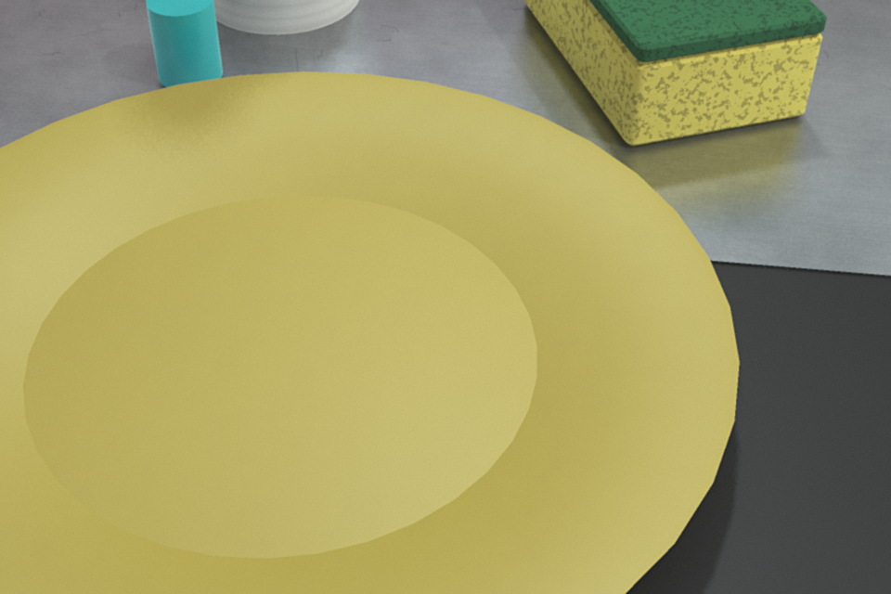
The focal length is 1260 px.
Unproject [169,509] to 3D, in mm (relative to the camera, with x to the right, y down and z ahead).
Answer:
(-64, 50, 294)

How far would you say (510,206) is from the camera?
0.37m

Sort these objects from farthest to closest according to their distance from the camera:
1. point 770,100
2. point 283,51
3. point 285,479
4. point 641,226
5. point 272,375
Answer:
point 283,51 > point 770,100 > point 641,226 > point 272,375 > point 285,479

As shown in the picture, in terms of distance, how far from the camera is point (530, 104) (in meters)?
0.43

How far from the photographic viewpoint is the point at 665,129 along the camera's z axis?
0.41 m

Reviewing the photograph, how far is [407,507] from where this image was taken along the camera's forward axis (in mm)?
295

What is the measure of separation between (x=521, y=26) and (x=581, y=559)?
9.89 inches

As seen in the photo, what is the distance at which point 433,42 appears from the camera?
0.46 meters

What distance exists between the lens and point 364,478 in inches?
11.86

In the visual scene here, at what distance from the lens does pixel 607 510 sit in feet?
0.93

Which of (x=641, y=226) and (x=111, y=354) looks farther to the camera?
(x=641, y=226)

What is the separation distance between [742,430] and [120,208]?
7.45 inches

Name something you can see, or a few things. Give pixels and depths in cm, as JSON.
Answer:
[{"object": "cap", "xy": [185, 41], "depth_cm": 42.0}]

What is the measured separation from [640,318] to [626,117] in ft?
0.32

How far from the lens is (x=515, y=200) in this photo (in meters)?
0.37

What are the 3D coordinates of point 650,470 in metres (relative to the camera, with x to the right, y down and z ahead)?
(0.047, 0.040, 0.291)

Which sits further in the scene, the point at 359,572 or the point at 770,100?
the point at 770,100

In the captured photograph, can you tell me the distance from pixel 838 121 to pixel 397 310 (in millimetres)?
176
